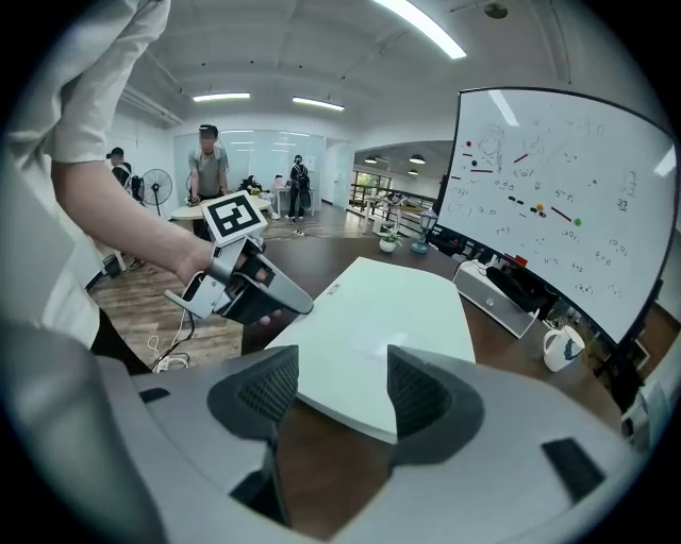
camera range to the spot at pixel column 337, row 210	5.2 m
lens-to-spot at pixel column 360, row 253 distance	0.6 m
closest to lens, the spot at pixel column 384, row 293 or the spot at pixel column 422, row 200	the spot at pixel column 384, row 293
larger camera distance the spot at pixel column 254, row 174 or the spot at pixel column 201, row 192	the spot at pixel column 254, row 174
